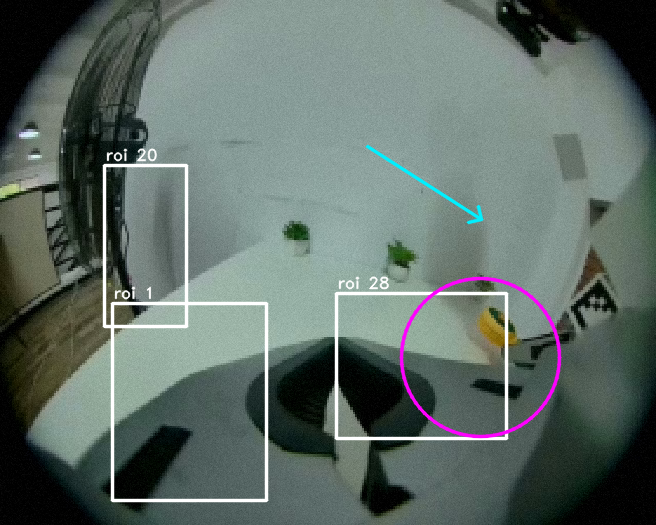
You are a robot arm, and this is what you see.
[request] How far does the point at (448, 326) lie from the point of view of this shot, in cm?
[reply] About 25.4 cm from the camera.
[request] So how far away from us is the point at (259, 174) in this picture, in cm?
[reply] About 37.6 cm.
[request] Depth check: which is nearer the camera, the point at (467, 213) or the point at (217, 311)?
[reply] The point at (217, 311), by the look of it.
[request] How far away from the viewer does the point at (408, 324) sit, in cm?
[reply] 24.4 cm.
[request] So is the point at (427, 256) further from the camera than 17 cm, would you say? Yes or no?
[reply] yes
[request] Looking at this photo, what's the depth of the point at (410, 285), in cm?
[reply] The camera is 39.0 cm from the point at (410, 285).
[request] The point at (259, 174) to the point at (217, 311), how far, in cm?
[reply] Approximately 37.4 cm.
